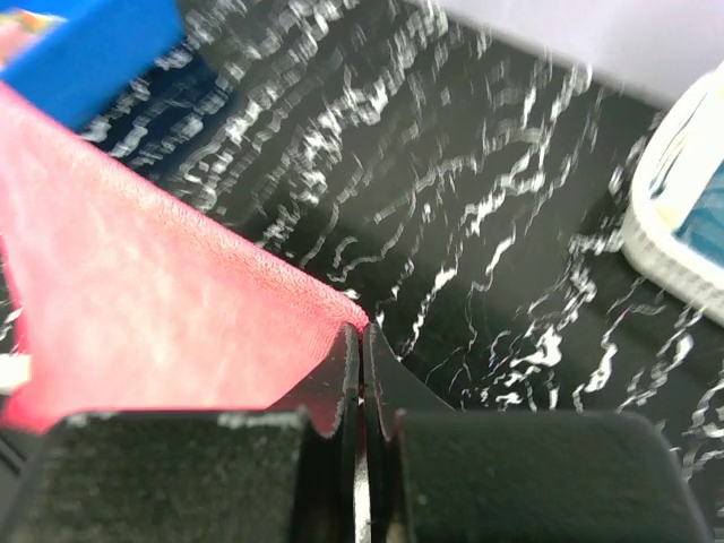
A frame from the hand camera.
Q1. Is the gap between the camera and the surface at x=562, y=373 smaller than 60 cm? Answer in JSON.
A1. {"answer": true}

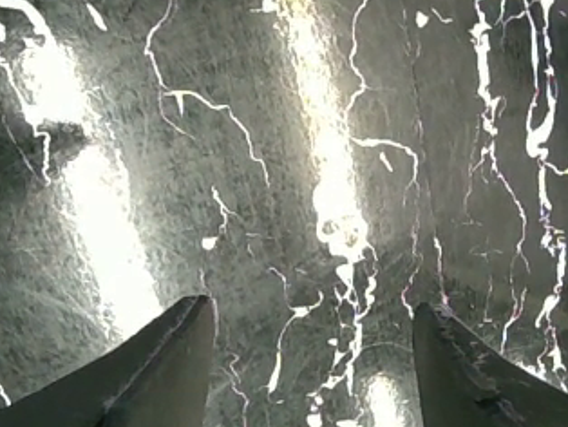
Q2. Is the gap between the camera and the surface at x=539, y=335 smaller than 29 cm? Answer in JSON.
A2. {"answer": false}

